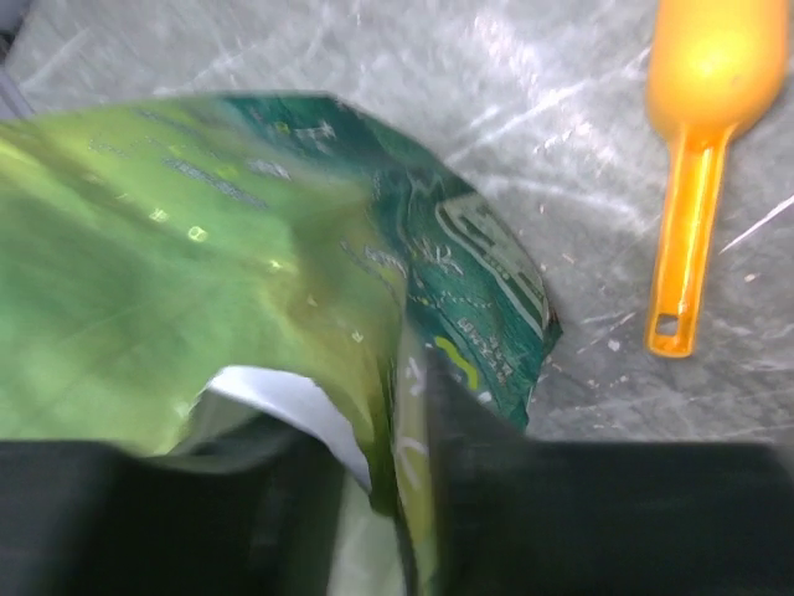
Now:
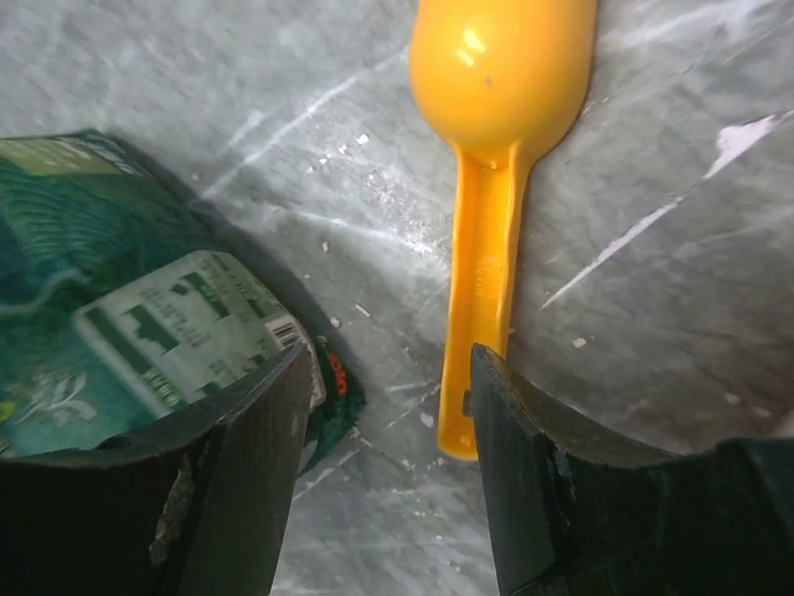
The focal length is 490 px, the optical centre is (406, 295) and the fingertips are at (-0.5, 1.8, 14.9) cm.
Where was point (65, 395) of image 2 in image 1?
[441, 255]
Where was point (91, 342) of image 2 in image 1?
[444, 228]
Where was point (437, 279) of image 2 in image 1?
[635, 232]
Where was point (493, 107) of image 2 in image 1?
[729, 98]
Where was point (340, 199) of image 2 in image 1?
[559, 172]
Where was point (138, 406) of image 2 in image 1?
[486, 274]
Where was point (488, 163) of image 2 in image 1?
[699, 142]
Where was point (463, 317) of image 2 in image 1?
[674, 253]
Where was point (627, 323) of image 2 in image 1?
[787, 263]
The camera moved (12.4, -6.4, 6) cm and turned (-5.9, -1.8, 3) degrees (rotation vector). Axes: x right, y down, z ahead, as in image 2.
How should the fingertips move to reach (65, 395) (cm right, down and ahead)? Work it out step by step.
Same point in image 1: (441, 255)
Lens distortion: small
Without the rotation = (441, 255) rotated by (5.9, 1.8, -3) degrees = (454, 201)
Parallax in x = 454 - 65 = 389 px
Pixels from centre = 454 - 406 = 48 px
Depth = (focal length × move right - pixels from centre × move ahead) / parallax = (490 × 12.4 - 48 × 6) / 389 = (6076 - 288) / 389 = 5788 / 389 = 14.9 cm
Right of the camera = (x - centre x) × depth / focal length = (65 - 406) × 14.9 / 490 = -10.4 cm
Down from the camera = (y - centre y) × depth / focal length = (395 - 295) × 14.9 / 490 = 3.0 cm
From the fingertips = (right, down, depth) - fingertips = (-10.4, 3.0, 14.9) - (-0.5, 1.8, 14.9) = (-9.9, 1.2, 0.0) cm
Would the fingertips close on that exact spot? no
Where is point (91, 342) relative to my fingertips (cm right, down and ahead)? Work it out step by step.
Same point in image 1: (444, 228)
Lens distortion: small
Without the rotation = (444, 228) rotated by (5.9, 1.8, -3) degrees = (455, 173)
Parallax in x = 455 - 91 = 364 px
Pixels from centre = 455 - 406 = 49 px
Depth = (focal length × move right - pixels from centre × move ahead) / parallax = (490 × 12.4 - 49 × 6) / 364 = (6076 - 294) / 364 = 5782 / 364 = 15.9 cm
Right of the camera ≈ -10.4 cm
Down from the camera ≈ 1.5 cm
From the fingertips = (right, down, depth) - fingertips = (-10.4, 1.5, 15.9) - (-0.5, 1.8, 14.9) = (-9.9, -0.3, 1.0) cm
Would the fingertips close on that exact spot? no
